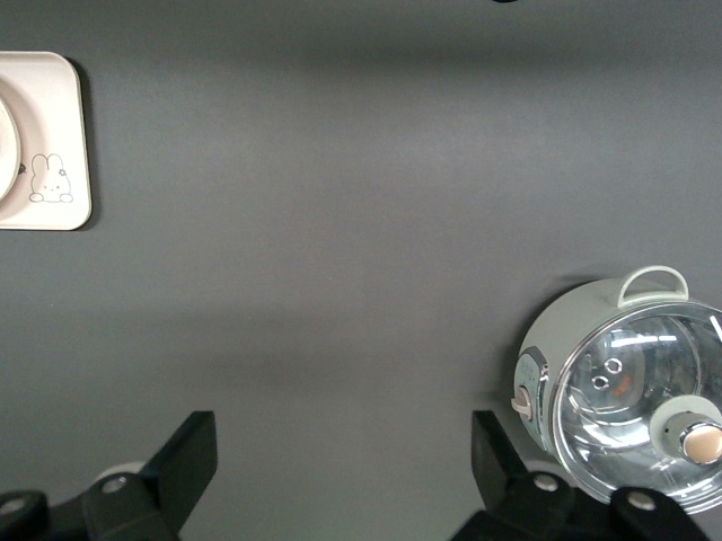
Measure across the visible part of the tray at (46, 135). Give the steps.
True span ≈ 22.4 cm
Opposite edges: (46, 52), (46, 230)
Span in the image = 230 - 52 = 178 px
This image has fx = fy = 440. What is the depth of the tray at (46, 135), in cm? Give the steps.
Distance = focal length * true span / span in the image = 440 * 22.4 / 178 = 55.4 cm
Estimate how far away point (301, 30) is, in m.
0.53
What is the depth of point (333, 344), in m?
0.60
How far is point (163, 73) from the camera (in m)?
0.54
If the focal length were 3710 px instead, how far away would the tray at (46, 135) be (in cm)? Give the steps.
Distance = focal length * true span / span in the image = 3710 * 22.4 / 178 = 466.9 cm
